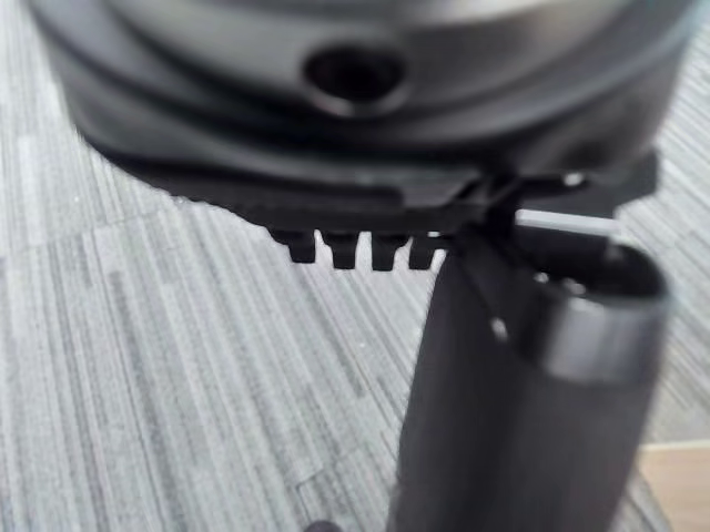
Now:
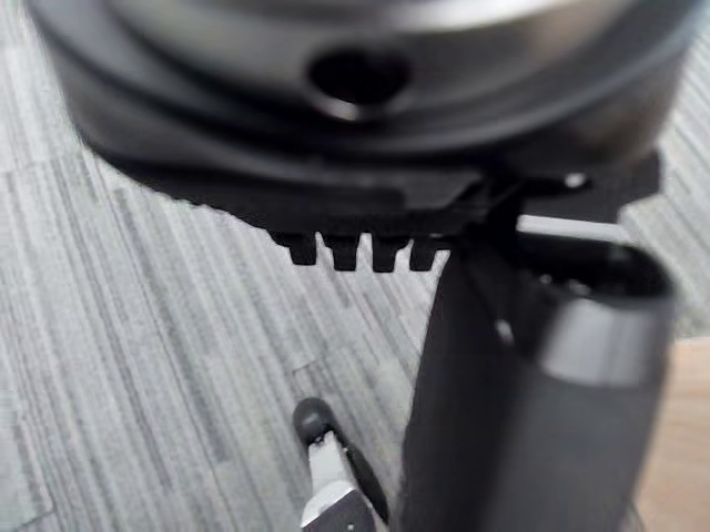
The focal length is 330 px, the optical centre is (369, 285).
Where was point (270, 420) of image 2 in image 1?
out of view
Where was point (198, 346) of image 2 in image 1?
[184, 454]
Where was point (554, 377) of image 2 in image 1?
moved
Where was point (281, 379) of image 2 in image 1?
[282, 497]
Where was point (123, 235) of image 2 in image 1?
[113, 322]
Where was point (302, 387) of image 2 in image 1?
[308, 506]
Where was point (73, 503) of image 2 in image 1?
out of view
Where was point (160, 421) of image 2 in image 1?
out of view
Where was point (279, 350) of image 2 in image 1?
[280, 457]
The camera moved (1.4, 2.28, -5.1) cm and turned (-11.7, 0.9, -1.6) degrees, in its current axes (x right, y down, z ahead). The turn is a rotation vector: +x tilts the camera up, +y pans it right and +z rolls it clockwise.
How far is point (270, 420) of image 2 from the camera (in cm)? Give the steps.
Same point in image 1: out of view, so can't triangulate
Estimated depth ≈ 46.5 cm
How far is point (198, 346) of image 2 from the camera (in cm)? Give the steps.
Same point in image 1: (184, 454)
Lens distortion: small
Without the rotation = (184, 454) rotated by (11.7, -0.9, 1.6) degrees = (188, 372)
Disparity in y = 372 − 346 = 26 px
Pixels from centre = 372 − 285 = 87 px
Depth = (focal length × move down − pixels from centre × move ahead) / disparity = (330 × 2.28 − 87 × (-5.1)) / 26 = (752.4 − (-443.7)) / 26 = 1196.1 / 26 = 46.0 cm
